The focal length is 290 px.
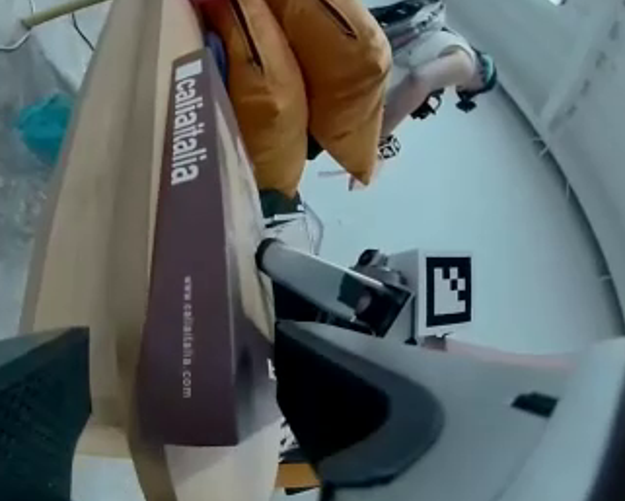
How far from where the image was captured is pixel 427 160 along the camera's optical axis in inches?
90.13

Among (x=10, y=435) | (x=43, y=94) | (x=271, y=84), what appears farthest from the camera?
(x=43, y=94)

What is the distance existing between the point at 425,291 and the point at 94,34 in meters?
1.22

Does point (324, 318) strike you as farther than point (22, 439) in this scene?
Yes

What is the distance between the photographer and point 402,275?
0.825 ft

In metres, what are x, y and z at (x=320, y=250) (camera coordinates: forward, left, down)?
(2.063, -0.053, 0.000)

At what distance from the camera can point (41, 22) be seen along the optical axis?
36.3 centimetres

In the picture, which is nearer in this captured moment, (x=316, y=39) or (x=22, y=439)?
(x=22, y=439)

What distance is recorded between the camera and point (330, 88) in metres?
0.43

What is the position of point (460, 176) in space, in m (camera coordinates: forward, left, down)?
(2.243, -1.118, -0.496)

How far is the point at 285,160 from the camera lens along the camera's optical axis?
0.56 m

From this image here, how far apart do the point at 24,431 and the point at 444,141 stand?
106.57 inches

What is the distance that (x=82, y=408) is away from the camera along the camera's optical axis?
0.07 meters

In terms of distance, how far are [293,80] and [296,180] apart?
1.012ft

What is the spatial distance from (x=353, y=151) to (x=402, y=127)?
2.08m

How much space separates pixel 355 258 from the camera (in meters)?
2.05

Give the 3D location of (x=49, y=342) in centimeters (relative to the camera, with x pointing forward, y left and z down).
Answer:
(5.5, 6.3, 2.8)

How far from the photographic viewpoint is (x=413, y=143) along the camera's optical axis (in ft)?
7.69

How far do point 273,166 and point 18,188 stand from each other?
536 millimetres

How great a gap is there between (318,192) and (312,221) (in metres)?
0.24

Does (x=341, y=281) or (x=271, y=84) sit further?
(x=271, y=84)

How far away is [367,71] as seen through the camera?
386 mm

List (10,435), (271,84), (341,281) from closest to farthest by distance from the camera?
(10,435) → (341,281) → (271,84)
